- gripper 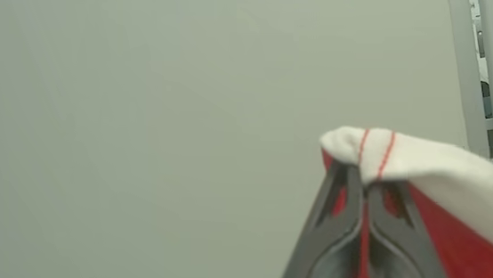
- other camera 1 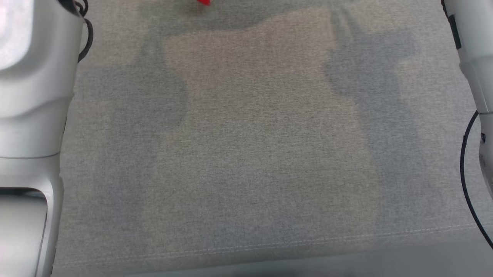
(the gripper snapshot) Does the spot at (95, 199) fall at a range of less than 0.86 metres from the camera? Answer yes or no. Yes
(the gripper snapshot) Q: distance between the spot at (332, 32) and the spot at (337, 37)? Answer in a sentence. The 3D distance between the spot at (332, 32) and the spot at (337, 37) comes to 0.009 metres.
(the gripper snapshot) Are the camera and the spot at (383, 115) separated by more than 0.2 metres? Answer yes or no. Yes
